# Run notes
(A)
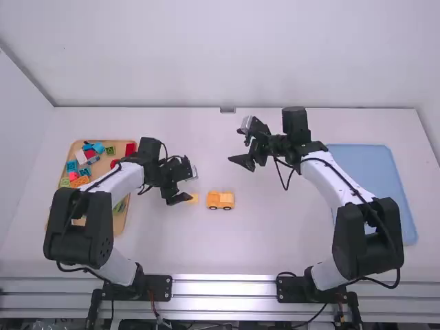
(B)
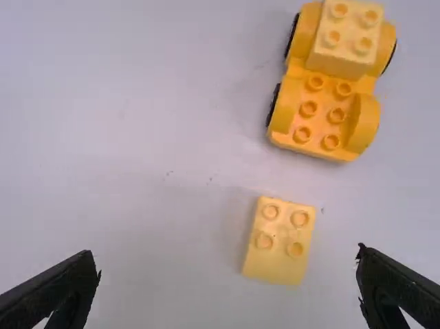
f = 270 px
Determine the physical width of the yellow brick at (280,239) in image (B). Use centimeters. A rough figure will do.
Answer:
3 centimetres.
